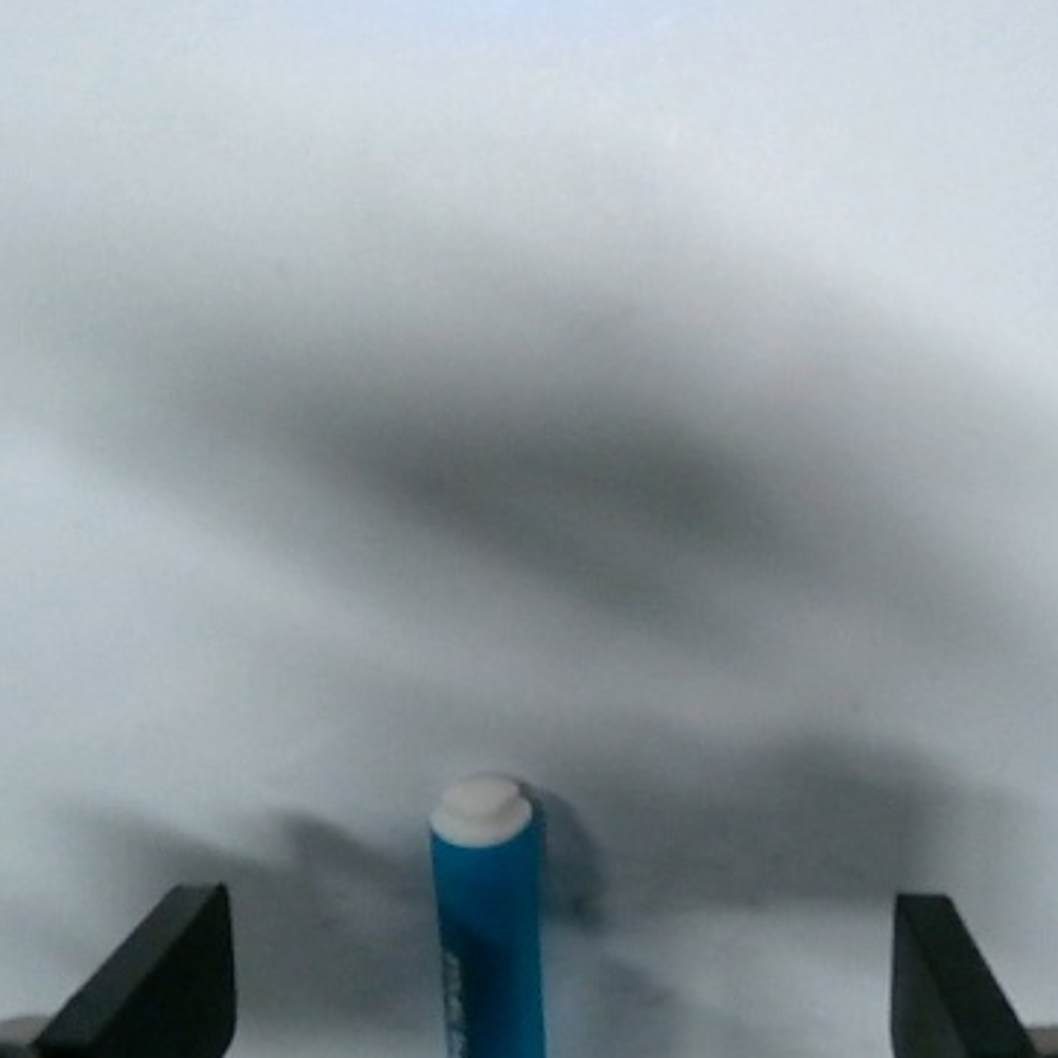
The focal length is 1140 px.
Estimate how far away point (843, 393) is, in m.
0.17
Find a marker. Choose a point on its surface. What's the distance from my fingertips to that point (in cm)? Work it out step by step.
Where the fingertips would meet: at (572, 922), depth ≈ 16.4 cm
Marker: at (489, 986), depth ≈ 17.2 cm
Ahead = object depth − fingertip depth = 17.2 − 16.4 = 0.8 cm
Right of the fingertips ≈ -1.3 cm
Down from the fingertips ≈ 1.3 cm
Straight-line distance = √(ahead² + right² + down²) = √(0.8² + (-1.3)² + 1.3²) = 2.0 cm
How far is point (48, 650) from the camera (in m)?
0.17
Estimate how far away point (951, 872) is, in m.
0.18
